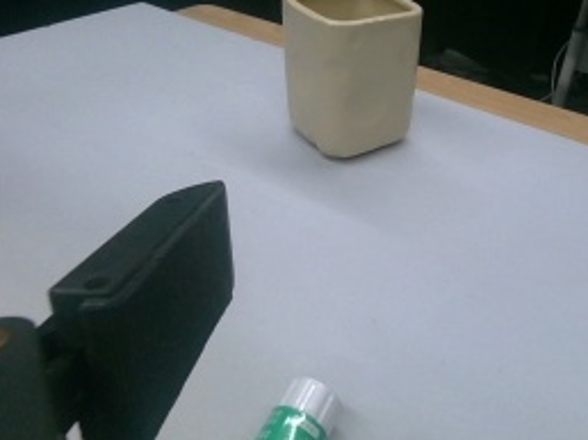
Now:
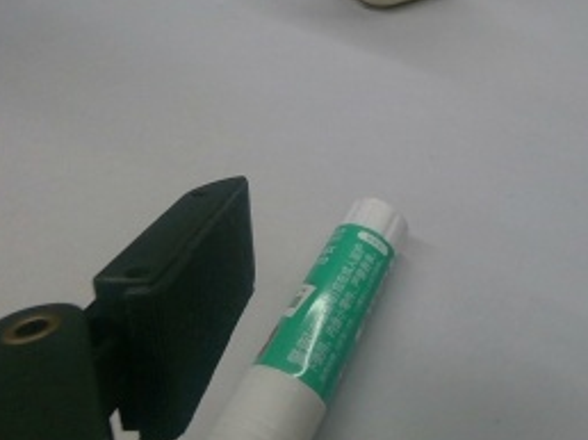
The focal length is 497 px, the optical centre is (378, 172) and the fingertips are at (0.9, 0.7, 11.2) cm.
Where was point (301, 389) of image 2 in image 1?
out of view
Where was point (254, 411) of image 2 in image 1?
out of view
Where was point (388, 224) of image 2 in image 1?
[322, 405]
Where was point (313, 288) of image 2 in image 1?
out of view
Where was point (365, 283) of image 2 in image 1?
out of view
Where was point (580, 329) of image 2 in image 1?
out of view
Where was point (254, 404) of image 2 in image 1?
out of view
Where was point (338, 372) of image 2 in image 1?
out of view
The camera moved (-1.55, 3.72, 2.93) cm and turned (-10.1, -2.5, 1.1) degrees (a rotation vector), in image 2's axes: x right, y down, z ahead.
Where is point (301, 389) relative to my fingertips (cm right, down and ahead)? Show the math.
Same point in image 1: out of view, so can't triangulate
Depth ≈ 13.4 cm
Right of the camera = (x − centre x) × depth / focal length = (301 − 378) × 13.4 / 497 = -2.1 cm
Down from the camera = (y − centre y) × depth / focal length = (389 − 172) × 13.4 / 497 = 5.9 cm
From the fingertips = (right, down, depth) − fingertips = (-2.1, 5.9, 13.4) − (0.9, 0.7, 11.2) = (-3.0, 5.2, 2.2) cm
Between the fingers? no
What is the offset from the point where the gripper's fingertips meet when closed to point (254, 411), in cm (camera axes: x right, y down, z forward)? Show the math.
Same point in image 1: out of view, so can't triangulate
Depth ≈ 12.9 cm
Right of the camera = (x − centre x) × depth / focal length = (254 − 378) × 12.9 / 497 = -3.2 cm
Down from the camera = (y − centre y) × depth / focal length = (411 − 172) × 12.9 / 497 = 6.2 cm
From the fingertips = (right, down, depth) − fingertips = (-3.2, 6.2, 12.9) − (0.9, 0.7, 11.2) = (-4.1, 5.5, 1.7) cm
Between the fingers? no
